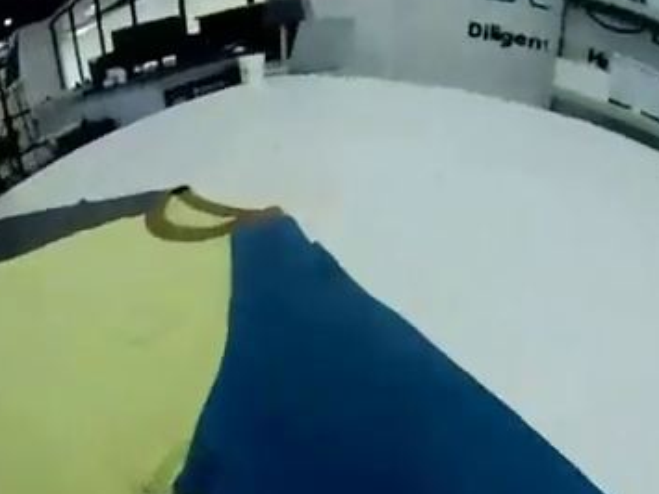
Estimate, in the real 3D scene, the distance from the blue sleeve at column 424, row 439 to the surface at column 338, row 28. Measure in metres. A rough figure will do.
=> ~2.40 metres
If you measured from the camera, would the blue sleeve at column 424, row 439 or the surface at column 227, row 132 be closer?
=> the blue sleeve at column 424, row 439
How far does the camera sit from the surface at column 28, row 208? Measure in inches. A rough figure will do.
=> ~18 inches
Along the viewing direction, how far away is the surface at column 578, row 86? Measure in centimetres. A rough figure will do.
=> ~148 centimetres
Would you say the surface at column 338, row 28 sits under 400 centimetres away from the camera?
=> yes
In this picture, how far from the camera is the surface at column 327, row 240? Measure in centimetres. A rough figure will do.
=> ~28 centimetres
